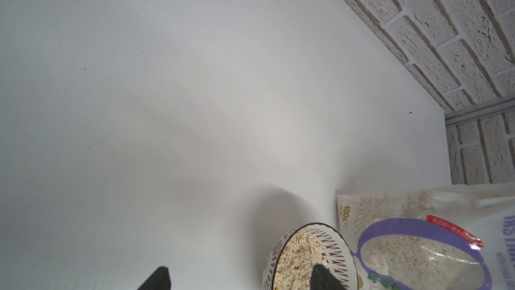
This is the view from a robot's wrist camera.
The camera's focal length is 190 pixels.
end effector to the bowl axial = 5.9 centimetres
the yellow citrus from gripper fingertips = not in this picture
